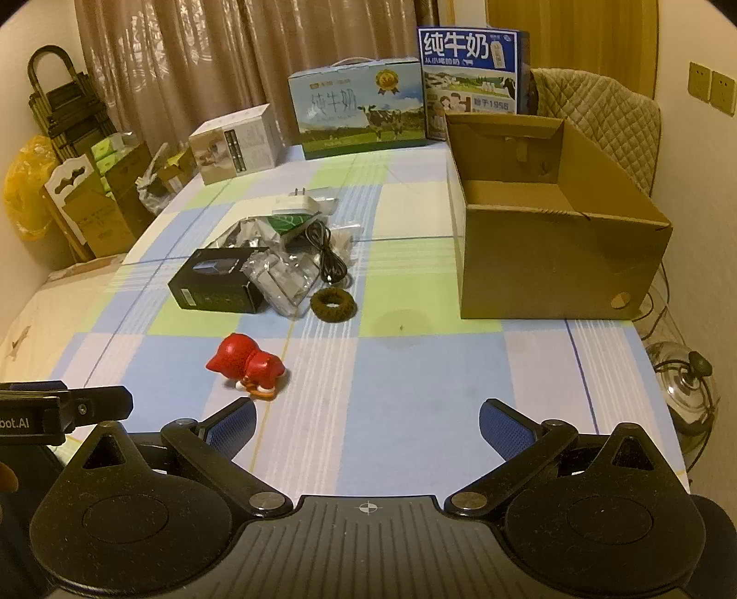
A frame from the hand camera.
Find the real distance, not the image one, between the spot at x=415, y=185 and the quilted chair at x=604, y=125.

about 22.3 inches

The quilted chair at x=604, y=125 is how far from the camera?

about 23.8 inches

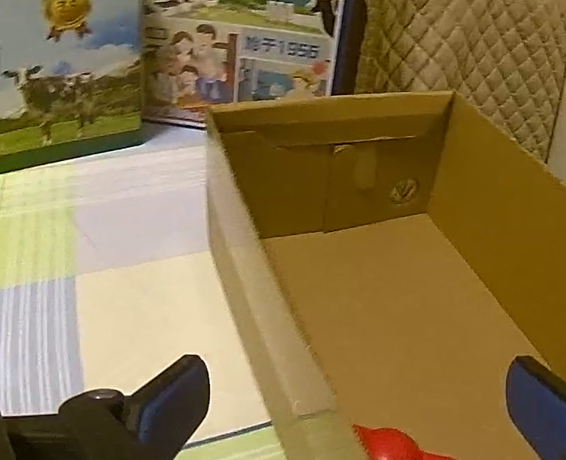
Find the real distance, not the image one, between the spot at x=373, y=402 and the spot at x=255, y=143.

about 8.0 inches

The spot at x=24, y=97 is how far from the camera?

about 20.3 inches

